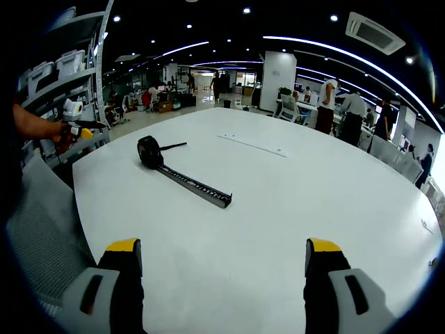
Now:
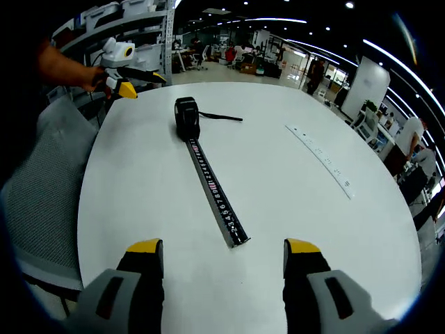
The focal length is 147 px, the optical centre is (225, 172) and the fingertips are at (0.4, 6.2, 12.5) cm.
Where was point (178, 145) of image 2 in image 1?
[151, 173]
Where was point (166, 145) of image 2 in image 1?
[142, 176]
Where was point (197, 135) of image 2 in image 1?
[162, 162]
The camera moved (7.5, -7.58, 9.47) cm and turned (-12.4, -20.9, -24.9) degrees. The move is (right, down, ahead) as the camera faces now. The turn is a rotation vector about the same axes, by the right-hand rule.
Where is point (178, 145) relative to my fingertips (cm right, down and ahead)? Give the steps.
In image 1: (151, 173)
Lens distortion: too large to triangulate
Estimated depth ≈ 30.1 cm
Right of the camera ≈ -10.0 cm
Down from the camera ≈ -5.8 cm
Offset = (right, down, depth) - fingertips = (-10.0, -5.8, 30.1) - (0.4, 6.2, 12.5) = (-10.4, -12.0, 17.6) cm
Would the fingertips close on that exact spot? no
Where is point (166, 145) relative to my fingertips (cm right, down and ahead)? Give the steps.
In image 1: (142, 176)
Lens distortion: too large to triangulate
Estimated depth ≈ 29.8 cm
Right of the camera ≈ -12.7 cm
Down from the camera ≈ -5.8 cm
Offset = (right, down, depth) - fingertips = (-12.7, -5.8, 29.8) - (0.4, 6.2, 12.5) = (-13.1, -12.0, 17.3) cm
Would the fingertips close on that exact spot? no
